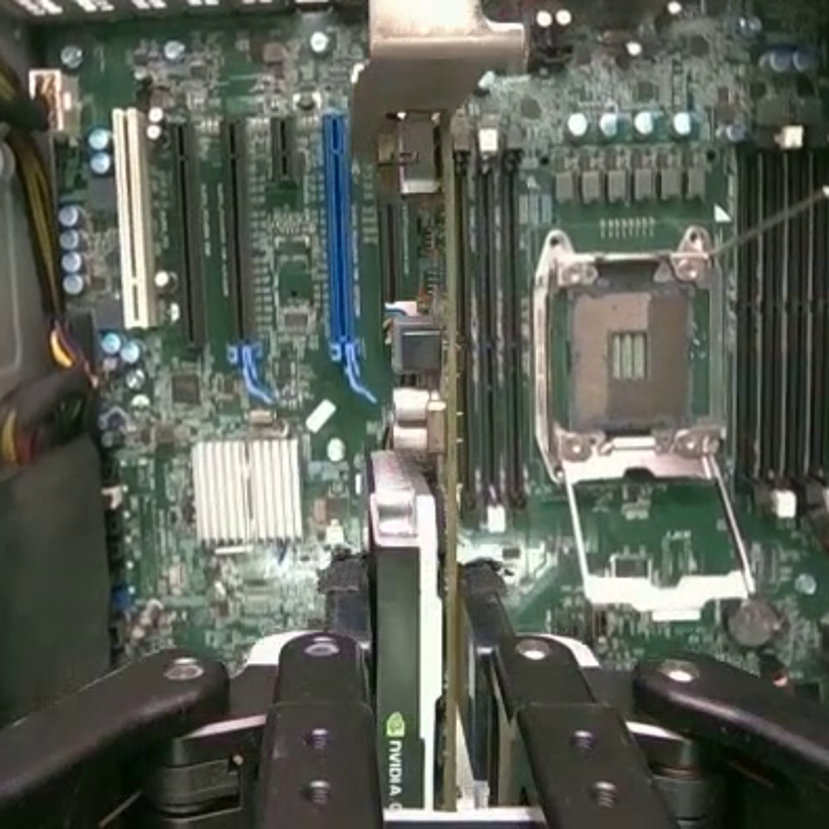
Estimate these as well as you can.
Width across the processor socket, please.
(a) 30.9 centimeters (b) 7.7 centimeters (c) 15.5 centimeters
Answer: b
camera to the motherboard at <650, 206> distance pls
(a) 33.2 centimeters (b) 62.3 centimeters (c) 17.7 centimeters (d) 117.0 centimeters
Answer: a
